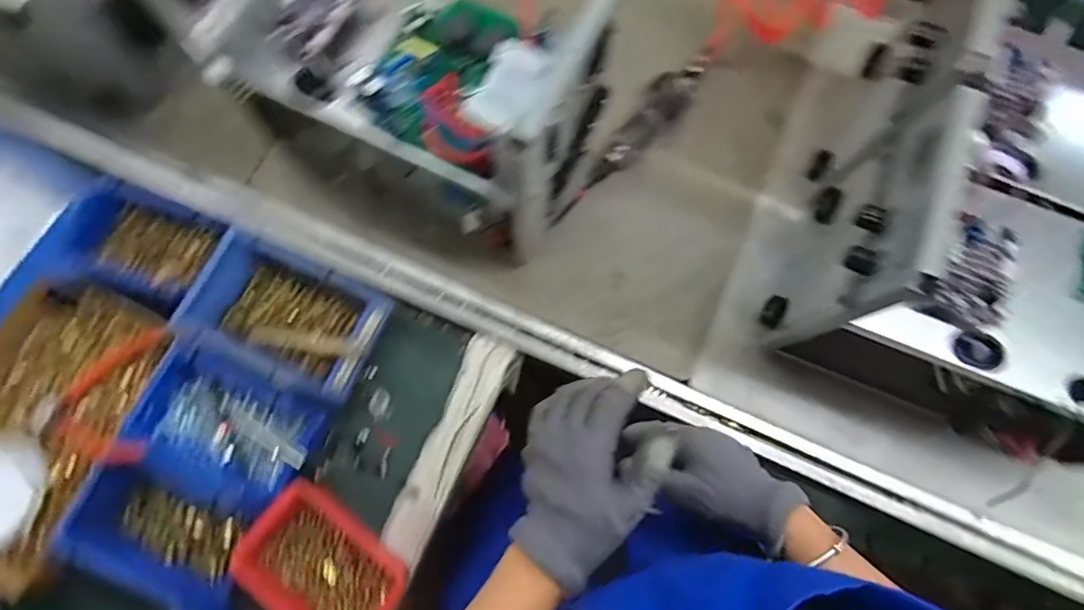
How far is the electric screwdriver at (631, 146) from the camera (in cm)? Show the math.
Opposite edges: (709, 48), (552, 226)
True size across the view ≈ 30.3 cm
Size in the image = √((709 − 552)² + (226 − 48)²) = 237 px
Focal length ≈ 540 px
Depth = focal length × true size ÷ size in the image = 540 × 30.3 ÷ 237 = 69.0 cm
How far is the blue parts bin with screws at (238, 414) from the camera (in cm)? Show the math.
Opposite edges: (144, 394), (297, 475)
True size across the view ≈ 17.7 cm
Size in the image = √((297 − 144)² + (475 − 394)²) = 173 px
Depth = focal length × true size ÷ size in the image = 540 × 17.7 ÷ 173 = 55.2 cm
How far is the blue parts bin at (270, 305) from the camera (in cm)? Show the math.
Opposite edges: (203, 269), (368, 355)
True size across the view ≈ 19.8 cm
Size in the image = √((368 − 203)² + (355 − 269)²) = 186 px
Depth = focal length × true size ÷ size in the image = 540 × 19.8 ÷ 186 = 57.5 cm
